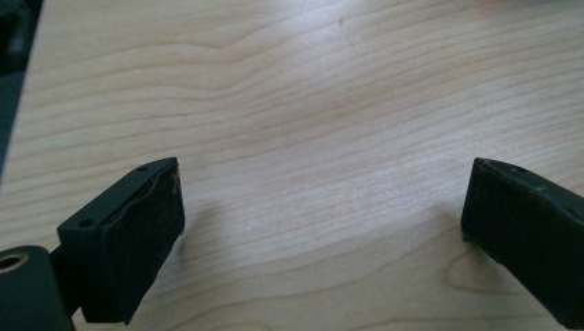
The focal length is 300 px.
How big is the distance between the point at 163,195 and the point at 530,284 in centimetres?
9.2

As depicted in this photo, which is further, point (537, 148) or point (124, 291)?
point (537, 148)

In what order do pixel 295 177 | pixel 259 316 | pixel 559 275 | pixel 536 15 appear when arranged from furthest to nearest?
pixel 536 15 → pixel 295 177 → pixel 259 316 → pixel 559 275

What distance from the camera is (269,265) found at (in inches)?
3.86

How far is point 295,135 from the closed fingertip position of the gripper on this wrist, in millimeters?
18

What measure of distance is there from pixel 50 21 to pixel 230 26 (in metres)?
0.105

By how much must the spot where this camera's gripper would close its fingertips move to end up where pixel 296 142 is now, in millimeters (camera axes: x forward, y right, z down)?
(7, -8, -11)

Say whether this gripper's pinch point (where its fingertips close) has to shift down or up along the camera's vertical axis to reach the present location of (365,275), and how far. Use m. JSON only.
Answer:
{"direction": "down", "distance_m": 0.033}

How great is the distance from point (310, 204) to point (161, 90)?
8.7 centimetres

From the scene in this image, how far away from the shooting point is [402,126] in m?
0.119

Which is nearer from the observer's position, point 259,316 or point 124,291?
point 124,291

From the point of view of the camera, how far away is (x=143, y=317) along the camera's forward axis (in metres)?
0.094

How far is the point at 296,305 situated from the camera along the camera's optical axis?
92 millimetres

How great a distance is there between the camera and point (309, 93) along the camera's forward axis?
13.0cm

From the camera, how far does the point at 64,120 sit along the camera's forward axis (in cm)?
13.3

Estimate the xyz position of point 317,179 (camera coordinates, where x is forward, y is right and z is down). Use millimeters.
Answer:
(111, 10, 5)

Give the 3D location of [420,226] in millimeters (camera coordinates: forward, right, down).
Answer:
(100, 43, 21)

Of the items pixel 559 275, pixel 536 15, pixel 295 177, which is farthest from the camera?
pixel 536 15

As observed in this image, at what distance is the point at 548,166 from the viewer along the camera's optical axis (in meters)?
0.107

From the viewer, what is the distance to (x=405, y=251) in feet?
0.318

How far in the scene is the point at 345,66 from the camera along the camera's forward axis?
0.135 metres

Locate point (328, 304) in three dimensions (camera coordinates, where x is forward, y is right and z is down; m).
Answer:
(0.091, 0.011, 0.043)

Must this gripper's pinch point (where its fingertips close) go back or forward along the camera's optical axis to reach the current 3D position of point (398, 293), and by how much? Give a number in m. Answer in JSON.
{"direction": "back", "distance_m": 0.020}

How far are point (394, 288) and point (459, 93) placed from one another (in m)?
0.085

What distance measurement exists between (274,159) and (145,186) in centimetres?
5.2

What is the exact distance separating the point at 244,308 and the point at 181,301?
0.021 meters
